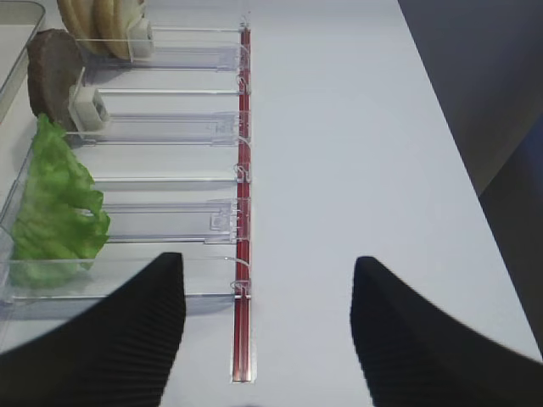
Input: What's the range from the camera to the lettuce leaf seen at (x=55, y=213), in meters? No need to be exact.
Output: 0.28 meters
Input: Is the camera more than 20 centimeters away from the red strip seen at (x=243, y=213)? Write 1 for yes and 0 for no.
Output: 1
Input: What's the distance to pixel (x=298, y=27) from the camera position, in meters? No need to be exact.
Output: 0.49 meters
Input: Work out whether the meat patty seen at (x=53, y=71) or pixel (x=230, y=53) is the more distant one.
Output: pixel (x=230, y=53)
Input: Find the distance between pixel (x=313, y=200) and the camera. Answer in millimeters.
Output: 346 millimeters
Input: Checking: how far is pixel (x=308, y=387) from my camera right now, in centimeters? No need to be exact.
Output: 26 centimeters
